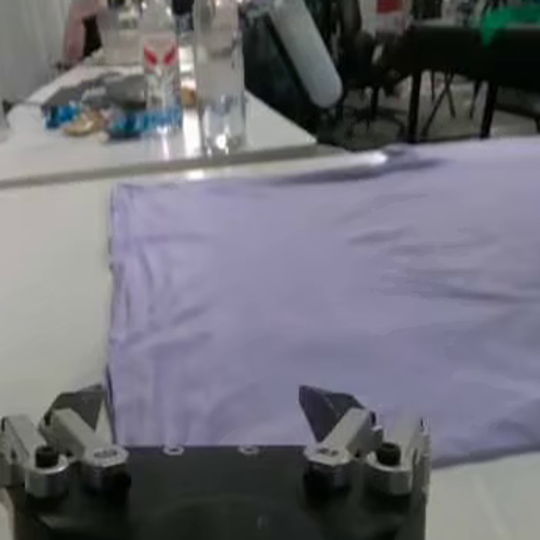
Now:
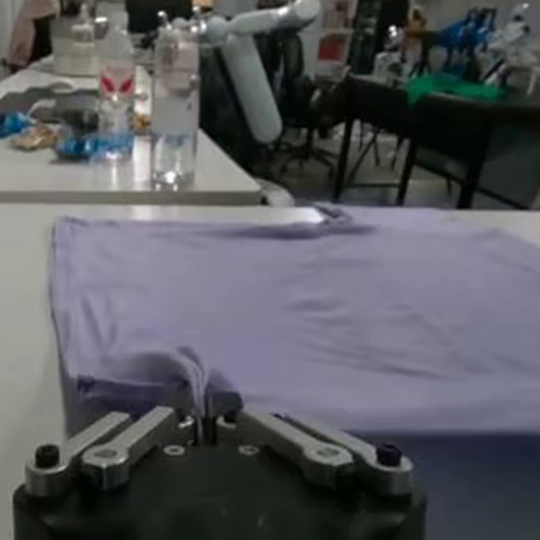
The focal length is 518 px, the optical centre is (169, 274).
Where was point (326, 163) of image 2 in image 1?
[395, 122]
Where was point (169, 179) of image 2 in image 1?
[220, 143]
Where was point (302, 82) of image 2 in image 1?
[362, 39]
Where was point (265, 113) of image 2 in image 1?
[322, 74]
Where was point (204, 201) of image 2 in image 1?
[257, 159]
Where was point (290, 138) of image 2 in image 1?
[353, 101]
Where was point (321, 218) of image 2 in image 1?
[384, 158]
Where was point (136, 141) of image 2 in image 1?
[185, 112]
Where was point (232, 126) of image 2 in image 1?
[289, 94]
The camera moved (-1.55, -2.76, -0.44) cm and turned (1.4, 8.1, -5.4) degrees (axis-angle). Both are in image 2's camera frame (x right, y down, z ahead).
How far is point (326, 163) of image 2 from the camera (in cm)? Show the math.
In image 1: (395, 122)
Lens distortion: small
With the camera's turn undone = (395, 122) rotated by (-1.4, -8.1, 5.4) degrees = (323, 160)
Disparity in x = 323 - 326 = -3 px, too small to triangulate
Depth ≈ 400.2 cm
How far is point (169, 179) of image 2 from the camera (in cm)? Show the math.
In image 1: (220, 143)
Lens distortion: small
With the camera's turn undone = (220, 143) rotated by (-1.4, -8.1, 5.4) degrees = (158, 159)
Disparity in y = 159 - 179 = -20 px
Pixels from centre = 159 - 274 = -115 px
Depth = (focal length * move down - pixels from centre * move ahead) / disparity = (518 * (-2.76) - (-115) * (-0.44)) / (-20) = (-1429.68 - 50.6) / (-20) = -1480.28 / (-20) = 74.0 cm
